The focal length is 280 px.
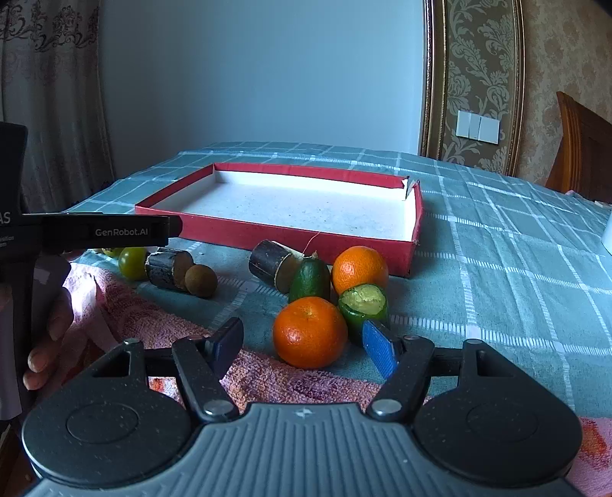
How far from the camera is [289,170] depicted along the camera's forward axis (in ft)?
1.389

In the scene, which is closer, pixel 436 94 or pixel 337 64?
pixel 436 94

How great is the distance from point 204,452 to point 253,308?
17.3 centimetres

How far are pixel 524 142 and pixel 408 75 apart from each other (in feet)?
1.773

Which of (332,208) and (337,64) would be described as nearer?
(332,208)

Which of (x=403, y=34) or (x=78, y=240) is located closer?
(x=78, y=240)

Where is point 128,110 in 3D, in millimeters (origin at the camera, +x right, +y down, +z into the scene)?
(-708, -591, 891)

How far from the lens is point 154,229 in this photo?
0.163 meters

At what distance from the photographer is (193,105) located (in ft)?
2.931

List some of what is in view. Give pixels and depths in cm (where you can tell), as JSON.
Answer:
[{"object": "green tomato", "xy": [132, 262], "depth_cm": 22.8}, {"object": "brown round fruit", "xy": [201, 281], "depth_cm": 21.4}, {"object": "wooden chair", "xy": [581, 149]}, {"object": "whole green fruit", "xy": [310, 279], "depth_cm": 19.7}, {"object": "pink towel", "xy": [160, 329], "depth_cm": 16.4}, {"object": "cut green fruit", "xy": [363, 306], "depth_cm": 17.0}]

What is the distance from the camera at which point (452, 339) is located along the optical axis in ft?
0.582

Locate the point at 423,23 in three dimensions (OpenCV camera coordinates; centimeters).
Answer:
(38.2, -73.5, 62.0)

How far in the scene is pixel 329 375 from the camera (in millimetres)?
148

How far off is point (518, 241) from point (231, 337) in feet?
1.223

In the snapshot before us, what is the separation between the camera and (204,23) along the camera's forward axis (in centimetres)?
72.5

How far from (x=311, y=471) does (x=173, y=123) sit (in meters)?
1.156

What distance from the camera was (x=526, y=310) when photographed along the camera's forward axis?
0.639ft

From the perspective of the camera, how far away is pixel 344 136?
914 millimetres
